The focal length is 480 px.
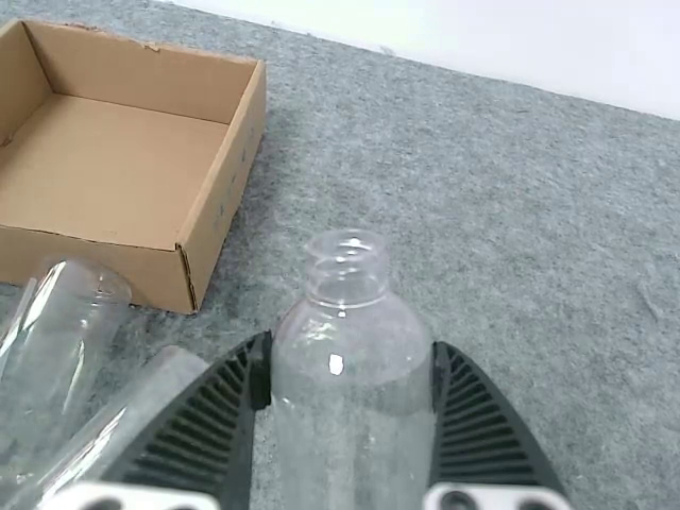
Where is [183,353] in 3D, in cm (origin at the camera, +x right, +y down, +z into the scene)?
(-8.0, 4.7, 23.0)

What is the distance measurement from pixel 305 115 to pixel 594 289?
0.757ft

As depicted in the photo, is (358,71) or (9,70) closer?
(9,70)

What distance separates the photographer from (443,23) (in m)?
0.404

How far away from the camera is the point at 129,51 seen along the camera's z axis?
303 millimetres

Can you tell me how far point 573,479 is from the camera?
0.219 m

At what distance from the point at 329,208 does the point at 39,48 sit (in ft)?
0.698

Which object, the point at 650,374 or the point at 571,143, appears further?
the point at 571,143

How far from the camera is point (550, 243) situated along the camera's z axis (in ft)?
1.016

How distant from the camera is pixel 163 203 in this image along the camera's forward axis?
0.940 ft

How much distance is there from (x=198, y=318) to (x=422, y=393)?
150mm

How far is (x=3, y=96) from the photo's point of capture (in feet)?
0.944

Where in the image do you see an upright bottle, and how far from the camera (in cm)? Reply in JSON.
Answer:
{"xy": [349, 304], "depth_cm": 13.1}

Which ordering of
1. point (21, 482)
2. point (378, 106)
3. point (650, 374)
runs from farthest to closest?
point (378, 106) > point (650, 374) > point (21, 482)

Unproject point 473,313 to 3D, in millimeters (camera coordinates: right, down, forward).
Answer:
(68, 32, 267)

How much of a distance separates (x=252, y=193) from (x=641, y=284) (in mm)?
249

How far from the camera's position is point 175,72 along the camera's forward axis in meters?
0.310

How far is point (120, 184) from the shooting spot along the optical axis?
0.957 ft
